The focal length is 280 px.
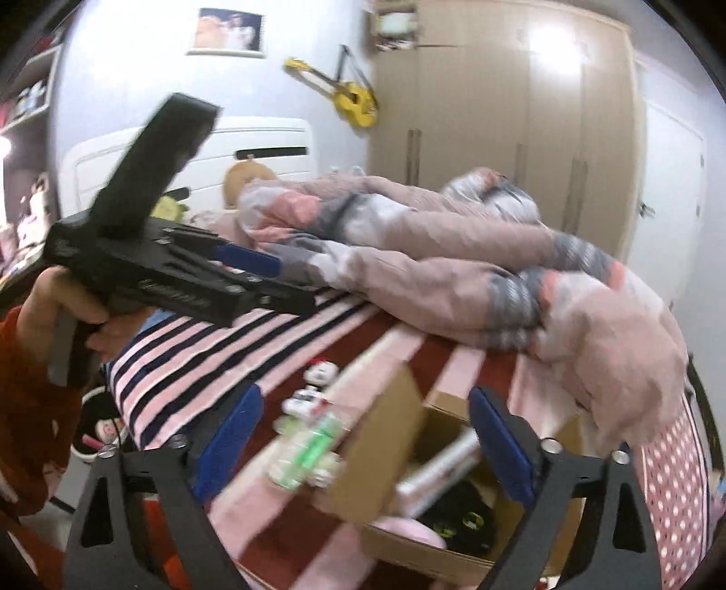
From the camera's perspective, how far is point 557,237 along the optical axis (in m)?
0.50

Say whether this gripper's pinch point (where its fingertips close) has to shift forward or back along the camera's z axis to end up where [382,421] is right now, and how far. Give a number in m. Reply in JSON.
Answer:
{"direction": "forward", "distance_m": 0.081}

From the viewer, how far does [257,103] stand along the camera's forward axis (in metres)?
1.21

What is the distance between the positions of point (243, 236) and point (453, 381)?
2.879 ft

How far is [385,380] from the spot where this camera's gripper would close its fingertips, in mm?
361

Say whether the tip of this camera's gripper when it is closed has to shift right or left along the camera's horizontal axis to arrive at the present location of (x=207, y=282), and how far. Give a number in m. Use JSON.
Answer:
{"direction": "left", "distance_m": 0.072}

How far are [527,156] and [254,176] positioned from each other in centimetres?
174.1

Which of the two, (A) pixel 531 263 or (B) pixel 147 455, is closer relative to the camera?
(B) pixel 147 455

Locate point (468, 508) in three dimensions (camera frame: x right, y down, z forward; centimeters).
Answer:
(11.6, 21.7, 23.3)

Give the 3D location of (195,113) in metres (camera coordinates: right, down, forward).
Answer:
(-0.078, -0.092, 0.089)

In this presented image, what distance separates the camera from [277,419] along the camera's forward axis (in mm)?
381

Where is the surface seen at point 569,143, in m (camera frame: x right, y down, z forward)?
(1.392, -1.118, 1.231)

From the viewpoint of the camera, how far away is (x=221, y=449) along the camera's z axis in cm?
8.2

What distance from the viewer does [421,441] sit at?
11.97 inches

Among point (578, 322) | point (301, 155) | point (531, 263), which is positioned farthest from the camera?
point (301, 155)

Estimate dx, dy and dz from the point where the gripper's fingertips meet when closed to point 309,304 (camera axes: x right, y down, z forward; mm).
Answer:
(-36, -40, 53)

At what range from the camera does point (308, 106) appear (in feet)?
4.94

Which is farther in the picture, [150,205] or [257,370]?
[257,370]

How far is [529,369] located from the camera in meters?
0.50

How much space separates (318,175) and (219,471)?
187.5 centimetres

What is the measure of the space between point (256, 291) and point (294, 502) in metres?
0.29

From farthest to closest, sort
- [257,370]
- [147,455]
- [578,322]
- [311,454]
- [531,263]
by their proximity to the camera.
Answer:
1. [531,263]
2. [257,370]
3. [578,322]
4. [311,454]
5. [147,455]

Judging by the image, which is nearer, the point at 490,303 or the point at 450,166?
the point at 490,303

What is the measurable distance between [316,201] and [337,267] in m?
0.28

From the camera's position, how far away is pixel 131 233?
10.4 cm

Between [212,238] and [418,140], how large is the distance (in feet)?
7.19

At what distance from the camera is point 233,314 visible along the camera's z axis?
0.12 meters
